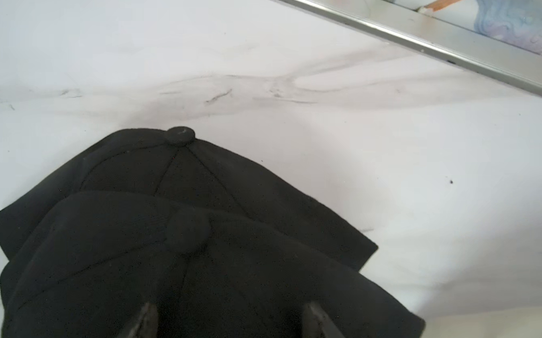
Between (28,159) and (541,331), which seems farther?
(28,159)

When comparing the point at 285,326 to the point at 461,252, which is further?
the point at 461,252

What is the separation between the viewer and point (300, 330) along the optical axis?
0.087 metres

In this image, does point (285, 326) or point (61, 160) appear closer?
point (285, 326)

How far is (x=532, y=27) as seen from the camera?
0.742 feet

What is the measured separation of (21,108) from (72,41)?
6.1 centimetres

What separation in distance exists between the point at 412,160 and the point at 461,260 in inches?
2.56

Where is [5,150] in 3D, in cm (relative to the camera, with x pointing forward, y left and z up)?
(17.3, 19.7, 1.3)

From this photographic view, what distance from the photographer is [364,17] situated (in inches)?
8.92

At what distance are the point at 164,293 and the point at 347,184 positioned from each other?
0.461 ft

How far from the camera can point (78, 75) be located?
18.6 cm

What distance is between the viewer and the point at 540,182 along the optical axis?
0.205 meters

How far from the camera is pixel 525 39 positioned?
0.235 m

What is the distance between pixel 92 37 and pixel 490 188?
0.983 feet

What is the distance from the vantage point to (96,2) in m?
0.195

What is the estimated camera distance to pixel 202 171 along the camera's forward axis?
12.3 centimetres

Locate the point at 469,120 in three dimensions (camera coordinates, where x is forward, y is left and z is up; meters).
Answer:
(0.207, -0.132, 0.031)
